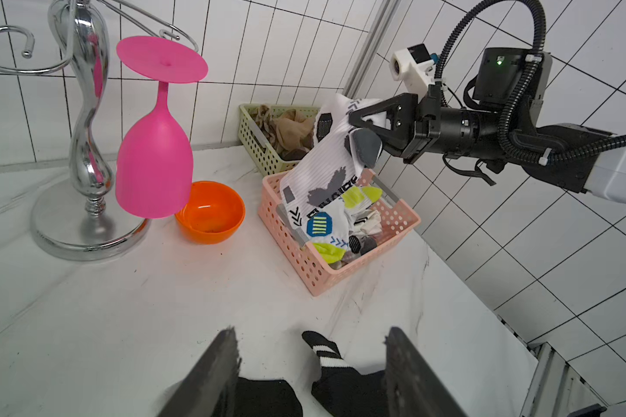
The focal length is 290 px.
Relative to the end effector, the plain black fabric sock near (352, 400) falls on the right.
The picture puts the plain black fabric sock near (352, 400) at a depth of 3 in.
